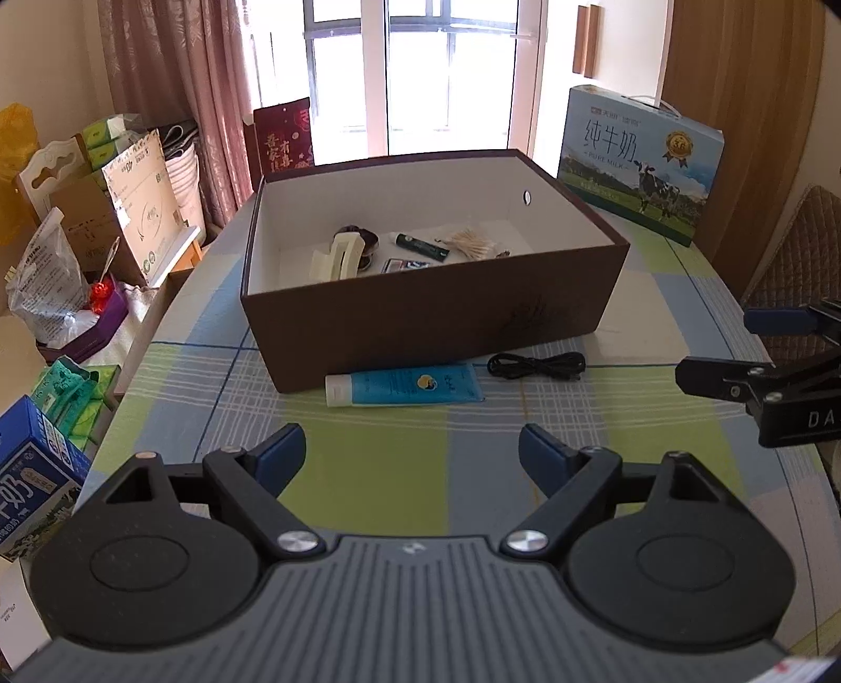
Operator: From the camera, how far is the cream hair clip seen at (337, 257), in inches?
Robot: 17.1 inches
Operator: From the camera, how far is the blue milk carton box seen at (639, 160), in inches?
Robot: 20.5 inches
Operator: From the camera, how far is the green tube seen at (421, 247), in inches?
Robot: 19.7 inches
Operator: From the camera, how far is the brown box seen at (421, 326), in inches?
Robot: 13.0 inches
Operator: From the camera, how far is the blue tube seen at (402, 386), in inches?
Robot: 13.6 inches
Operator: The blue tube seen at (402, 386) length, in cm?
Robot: 14.2 centimetres
